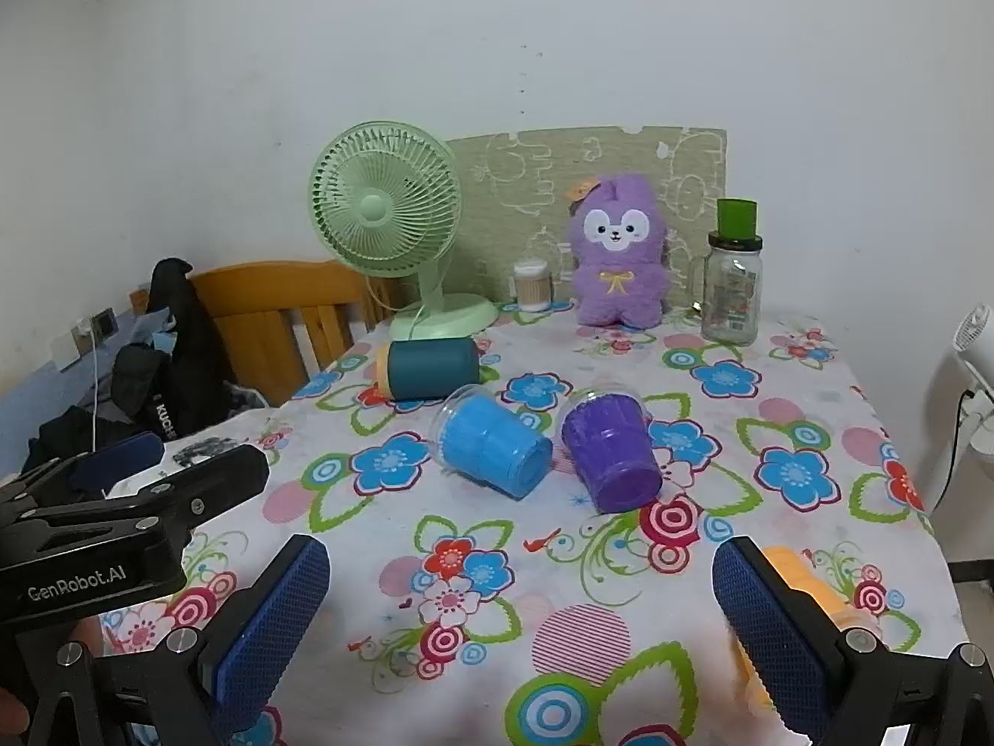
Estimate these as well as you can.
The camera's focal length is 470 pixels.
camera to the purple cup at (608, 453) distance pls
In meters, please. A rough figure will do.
That's 0.33 m.
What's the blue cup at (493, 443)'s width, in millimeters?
Just about 64 mm.
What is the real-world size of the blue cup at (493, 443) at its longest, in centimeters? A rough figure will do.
Estimated 9 cm.
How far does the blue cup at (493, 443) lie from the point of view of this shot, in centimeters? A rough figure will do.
About 35 cm from the camera.
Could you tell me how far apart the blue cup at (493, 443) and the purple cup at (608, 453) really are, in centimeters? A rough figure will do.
Looks like 9 cm.
